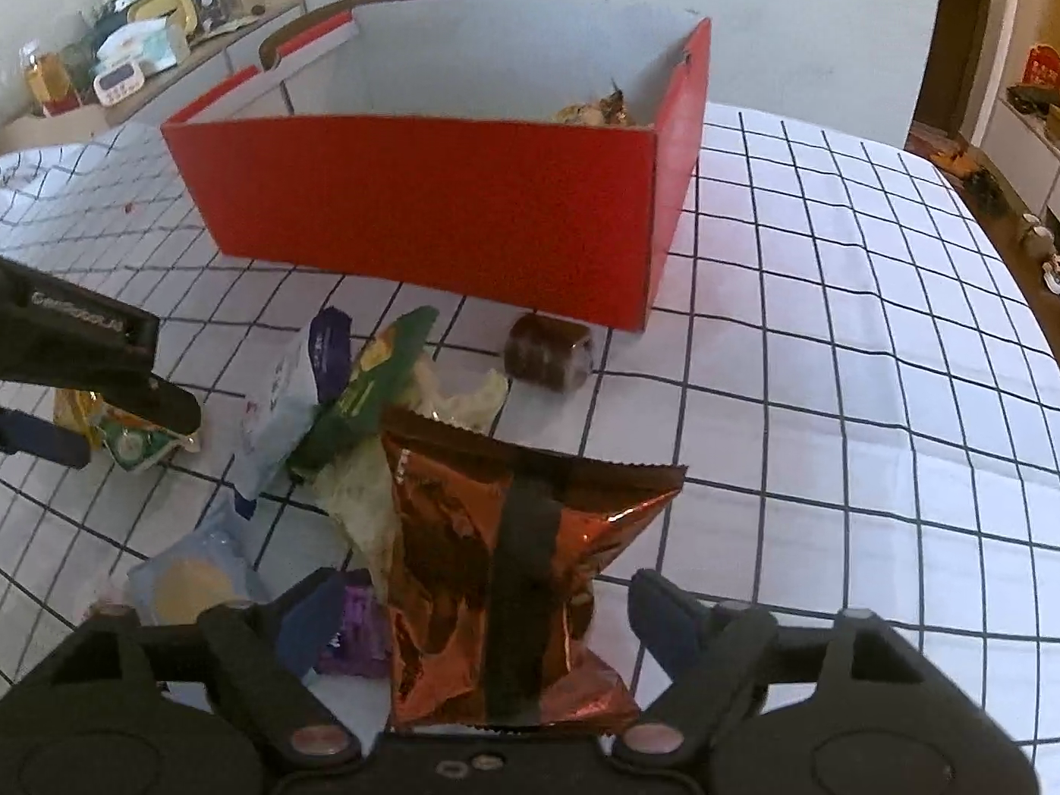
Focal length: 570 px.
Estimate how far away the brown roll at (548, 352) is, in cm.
24.1
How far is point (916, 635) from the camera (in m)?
0.163
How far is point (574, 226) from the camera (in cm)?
21.3
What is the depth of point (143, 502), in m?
0.235
